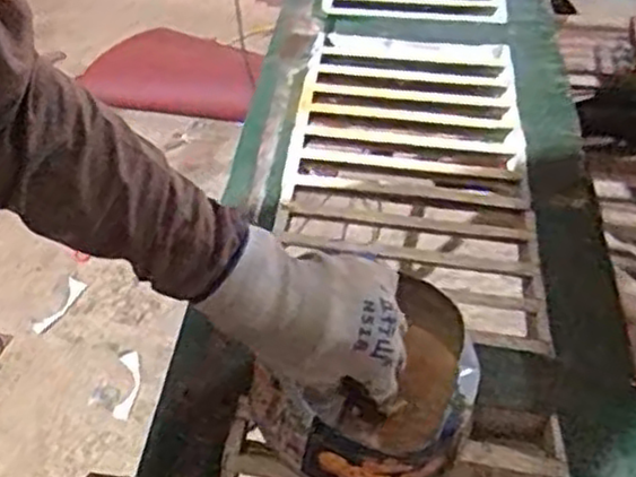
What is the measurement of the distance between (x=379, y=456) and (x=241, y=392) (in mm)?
123

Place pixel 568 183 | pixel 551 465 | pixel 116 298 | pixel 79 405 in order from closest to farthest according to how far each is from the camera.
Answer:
pixel 551 465 < pixel 568 183 < pixel 79 405 < pixel 116 298

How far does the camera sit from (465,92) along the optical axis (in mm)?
908

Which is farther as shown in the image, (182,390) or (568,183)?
(568,183)

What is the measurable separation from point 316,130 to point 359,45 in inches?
6.91

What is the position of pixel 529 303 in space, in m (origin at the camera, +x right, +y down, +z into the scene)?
(0.163, 0.051, 0.692)

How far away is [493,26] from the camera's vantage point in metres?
1.02

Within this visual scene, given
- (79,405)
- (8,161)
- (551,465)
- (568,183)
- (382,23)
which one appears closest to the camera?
(8,161)

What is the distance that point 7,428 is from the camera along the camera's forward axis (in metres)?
1.42

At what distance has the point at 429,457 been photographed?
0.52 metres

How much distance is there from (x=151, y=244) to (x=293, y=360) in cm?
11.1

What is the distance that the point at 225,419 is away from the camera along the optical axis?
57.9 cm

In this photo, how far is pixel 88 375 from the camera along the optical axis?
1489 mm

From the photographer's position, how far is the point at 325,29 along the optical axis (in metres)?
0.99

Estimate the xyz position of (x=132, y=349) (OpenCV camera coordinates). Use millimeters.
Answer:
(-356, 211, 1527)

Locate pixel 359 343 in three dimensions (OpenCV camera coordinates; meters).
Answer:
(0.021, 0.060, 0.491)

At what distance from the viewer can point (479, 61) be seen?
38.95 inches

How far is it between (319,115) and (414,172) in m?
0.12

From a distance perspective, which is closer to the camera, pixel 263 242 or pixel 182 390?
pixel 263 242

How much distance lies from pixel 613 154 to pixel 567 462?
1648 mm

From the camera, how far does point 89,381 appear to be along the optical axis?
1.48m

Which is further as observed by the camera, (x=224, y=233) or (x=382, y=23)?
(x=382, y=23)

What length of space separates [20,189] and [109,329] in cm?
121.1
